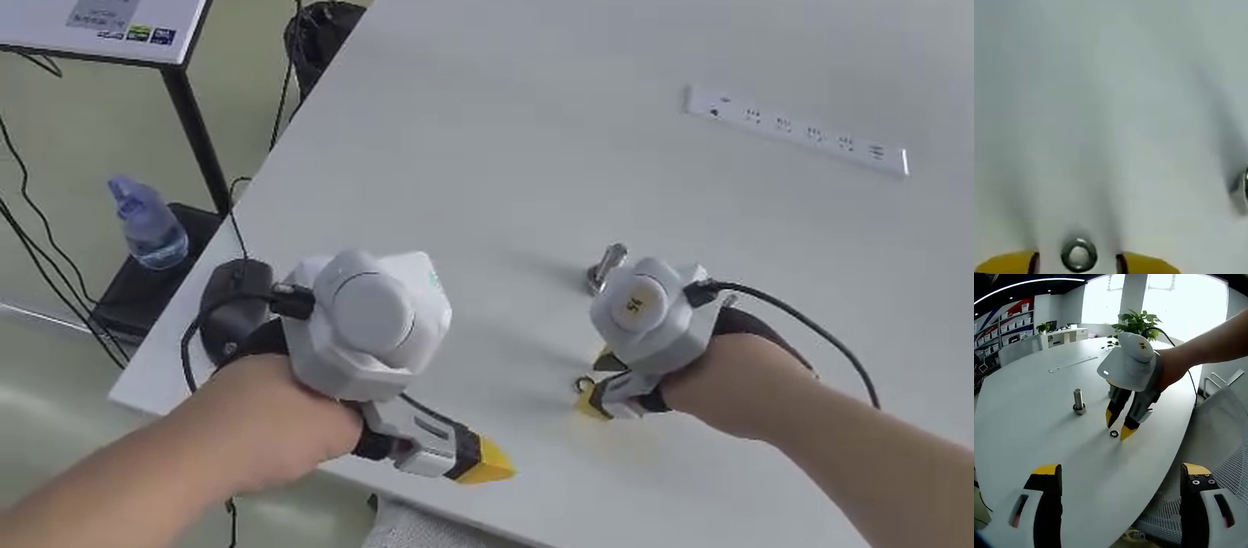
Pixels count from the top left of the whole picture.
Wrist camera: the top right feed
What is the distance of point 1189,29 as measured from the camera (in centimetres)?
19.4

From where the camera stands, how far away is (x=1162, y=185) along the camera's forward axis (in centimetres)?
14.0

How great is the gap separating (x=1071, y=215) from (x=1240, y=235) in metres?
0.11

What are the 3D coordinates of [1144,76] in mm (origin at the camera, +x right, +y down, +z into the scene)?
(24, -42, 167)

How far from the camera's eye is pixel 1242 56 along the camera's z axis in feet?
0.63

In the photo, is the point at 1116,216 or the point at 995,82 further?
the point at 995,82

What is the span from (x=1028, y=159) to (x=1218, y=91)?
0.14 metres

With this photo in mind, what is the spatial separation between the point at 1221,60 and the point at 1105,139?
4.84 inches

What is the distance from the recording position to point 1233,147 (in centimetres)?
15.6

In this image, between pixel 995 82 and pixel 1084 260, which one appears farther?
pixel 995 82

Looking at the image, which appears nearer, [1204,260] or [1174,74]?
[1204,260]

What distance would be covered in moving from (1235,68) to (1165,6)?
0.277 feet

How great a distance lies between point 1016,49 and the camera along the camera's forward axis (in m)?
0.17

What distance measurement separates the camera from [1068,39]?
0.565ft

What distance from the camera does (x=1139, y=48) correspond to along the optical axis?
17.7 centimetres

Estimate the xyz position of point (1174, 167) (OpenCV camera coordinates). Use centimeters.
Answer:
(3.9, 1.8, 14.5)

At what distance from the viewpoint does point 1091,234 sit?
124 mm
